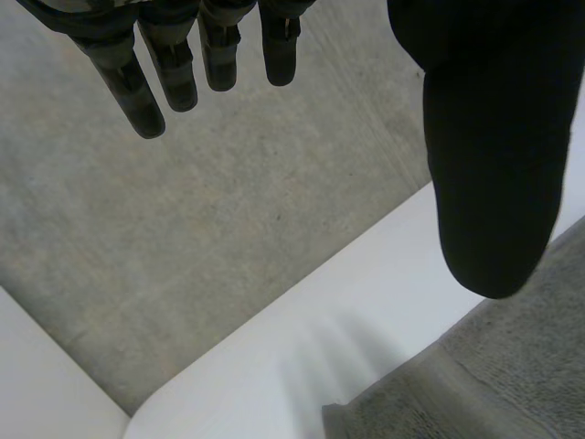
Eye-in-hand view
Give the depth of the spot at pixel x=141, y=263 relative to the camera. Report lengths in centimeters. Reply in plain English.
The spot at pixel x=141, y=263 lies at roughly 52.3 cm from the camera.

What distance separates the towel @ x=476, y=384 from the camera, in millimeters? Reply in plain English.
The camera is separated from the towel @ x=476, y=384 by 235 mm.

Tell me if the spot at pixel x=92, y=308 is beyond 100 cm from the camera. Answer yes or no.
no

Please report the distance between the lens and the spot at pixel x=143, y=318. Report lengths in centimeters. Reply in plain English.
The distance from the camera to the spot at pixel x=143, y=318 is 53.3 cm.

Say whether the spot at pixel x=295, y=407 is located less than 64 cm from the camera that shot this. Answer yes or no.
yes

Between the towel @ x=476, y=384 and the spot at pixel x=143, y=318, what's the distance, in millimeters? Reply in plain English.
From the towel @ x=476, y=384 to the spot at pixel x=143, y=318 it is 457 mm.

